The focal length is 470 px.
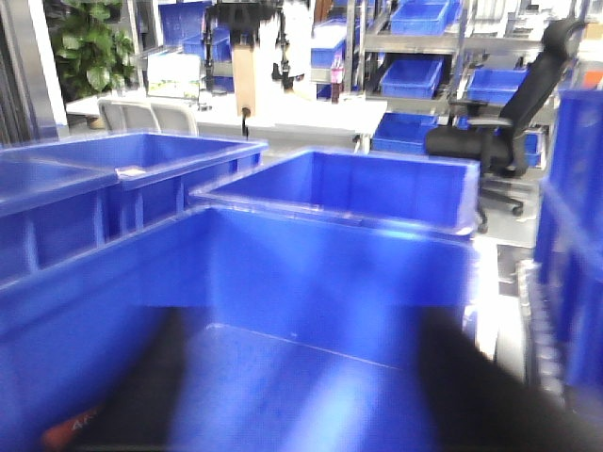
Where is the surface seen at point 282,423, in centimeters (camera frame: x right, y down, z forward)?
(-1.6, 19.8, 44.3)

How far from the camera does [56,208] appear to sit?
557 mm

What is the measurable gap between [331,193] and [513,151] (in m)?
1.711

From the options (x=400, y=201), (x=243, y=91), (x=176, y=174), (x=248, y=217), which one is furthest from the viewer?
(x=243, y=91)

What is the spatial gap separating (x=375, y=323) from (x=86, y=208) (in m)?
0.388

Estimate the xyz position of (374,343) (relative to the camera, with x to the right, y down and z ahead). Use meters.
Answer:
(0.086, 0.150, 0.537)

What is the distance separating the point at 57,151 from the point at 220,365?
60.9cm

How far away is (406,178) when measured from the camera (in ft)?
3.106

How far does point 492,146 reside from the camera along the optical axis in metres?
2.460

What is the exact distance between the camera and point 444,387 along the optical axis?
0.098 metres

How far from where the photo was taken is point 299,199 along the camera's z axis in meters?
0.957

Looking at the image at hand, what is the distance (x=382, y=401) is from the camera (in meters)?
0.470

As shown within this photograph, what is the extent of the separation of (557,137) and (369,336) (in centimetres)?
48.6

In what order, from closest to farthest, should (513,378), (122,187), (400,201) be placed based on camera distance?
1. (513,378)
2. (122,187)
3. (400,201)

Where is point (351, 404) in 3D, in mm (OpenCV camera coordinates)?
(52, 190, 465)

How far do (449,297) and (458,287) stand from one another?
0.047 feet

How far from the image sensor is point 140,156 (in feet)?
3.672

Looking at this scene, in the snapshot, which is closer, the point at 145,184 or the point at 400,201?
the point at 145,184

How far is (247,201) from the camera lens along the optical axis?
0.582m

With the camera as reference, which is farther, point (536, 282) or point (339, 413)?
point (536, 282)

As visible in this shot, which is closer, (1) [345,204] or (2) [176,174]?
(2) [176,174]

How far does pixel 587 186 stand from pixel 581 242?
0.077m

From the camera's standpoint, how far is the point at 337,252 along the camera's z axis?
1.743 feet
